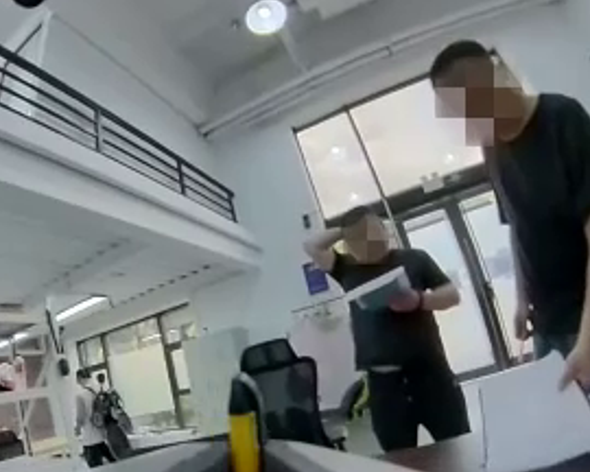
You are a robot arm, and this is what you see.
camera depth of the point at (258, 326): 434.1 cm
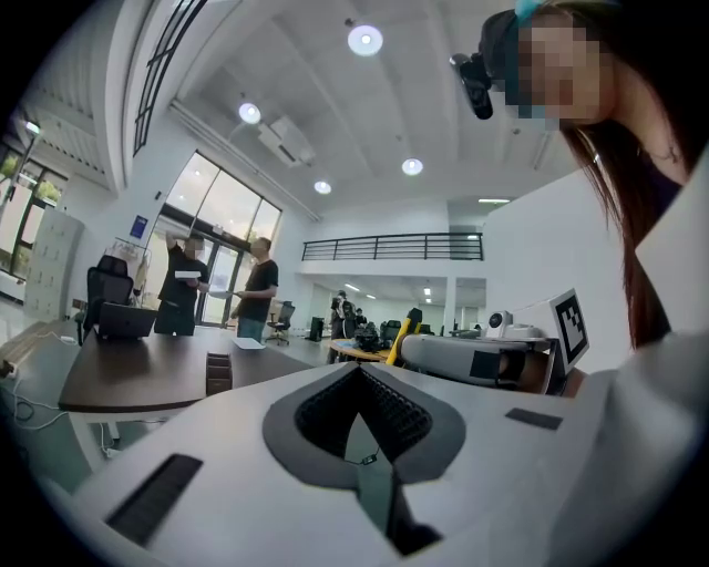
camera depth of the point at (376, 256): 489.5 cm
